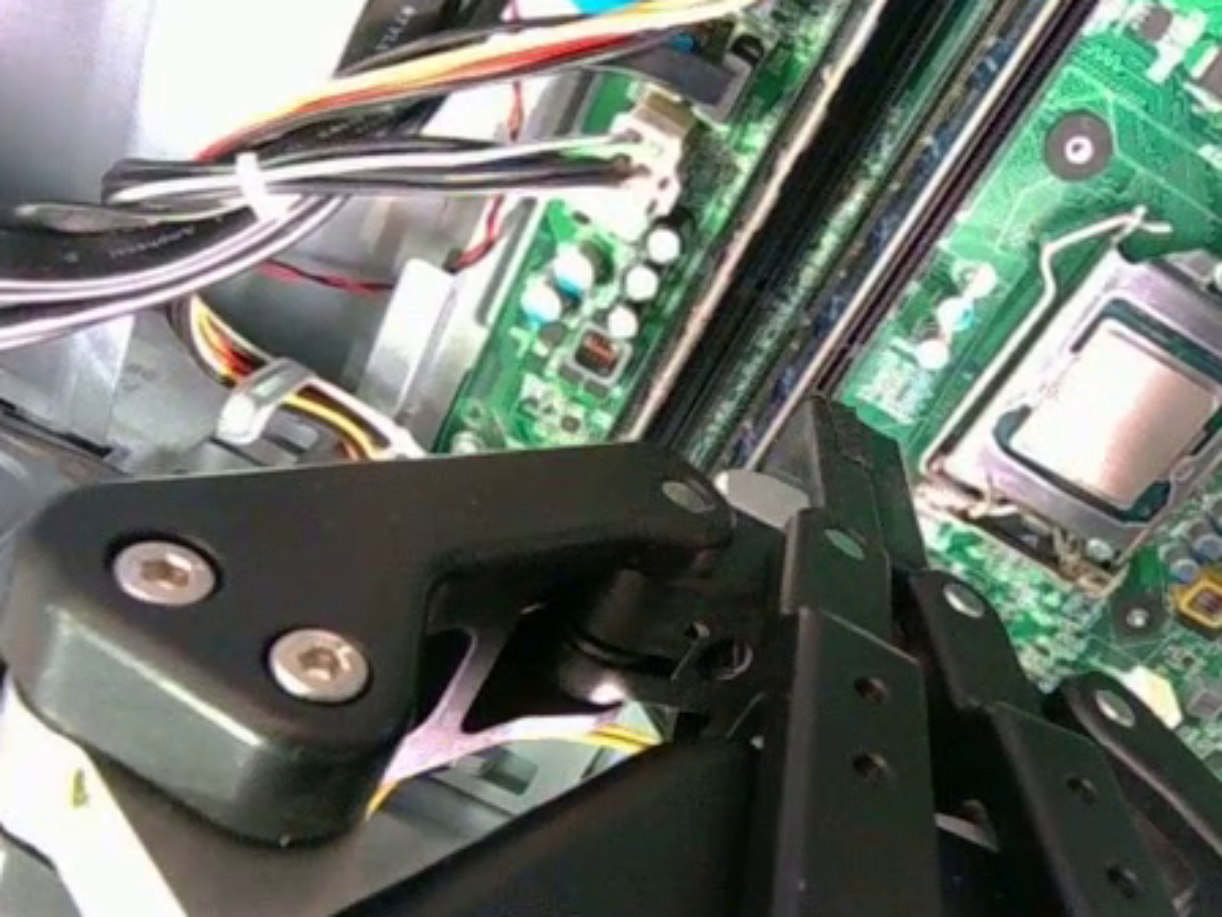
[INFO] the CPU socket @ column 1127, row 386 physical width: 6.6 cm
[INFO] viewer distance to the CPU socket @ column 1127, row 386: 21.1 cm
